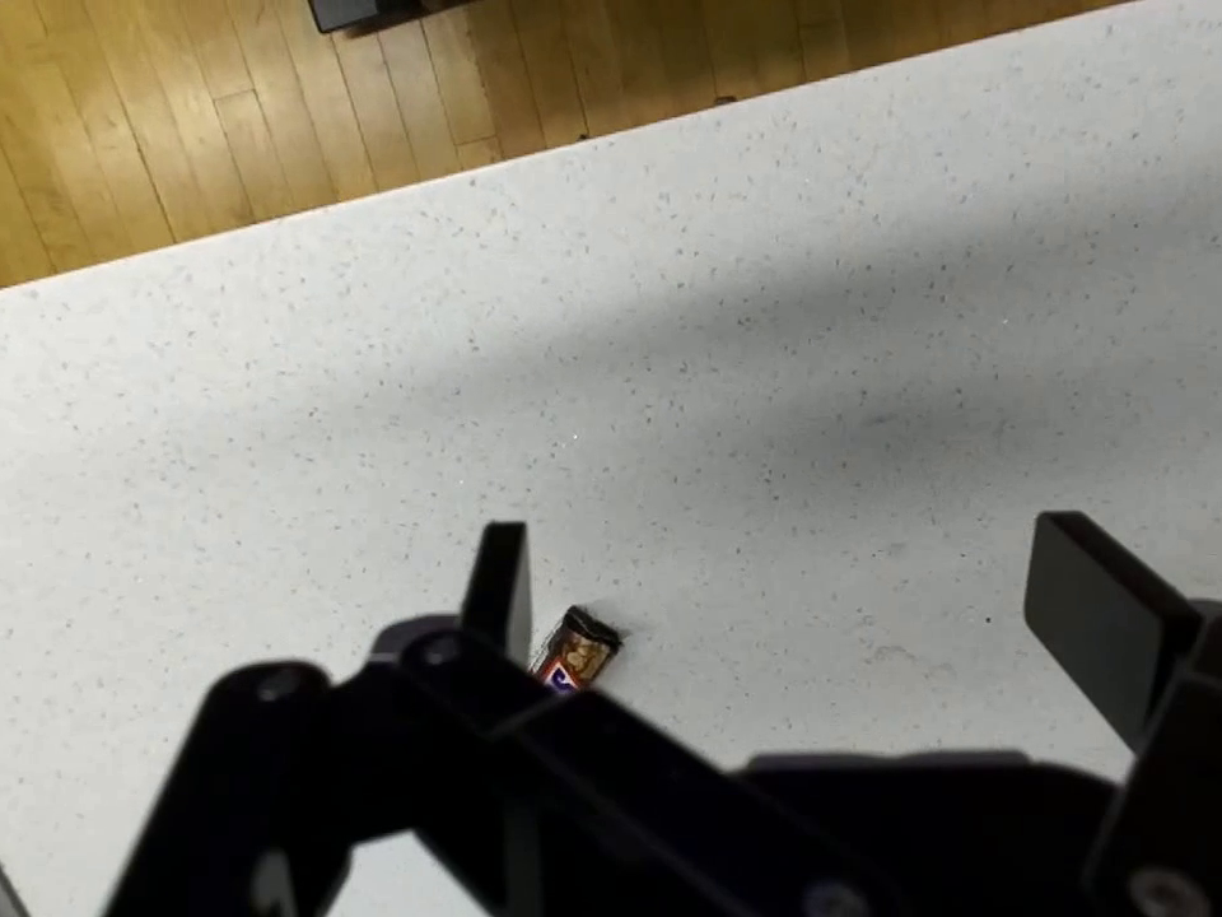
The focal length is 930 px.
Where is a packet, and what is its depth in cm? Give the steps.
Position in the image: (579, 651)
Opposite edges: (550, 635), (601, 671)
Apparent span = sqrt((601 - 550)**2 + (671 - 635)**2) = 62 px
Physical span ~ 3.2 cm
Distance = focal length * physical span / apparent span = 930 * 3.2 / 62 = 48.0 cm
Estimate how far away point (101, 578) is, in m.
0.480
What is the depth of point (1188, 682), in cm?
9.7
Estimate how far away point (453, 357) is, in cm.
44.3
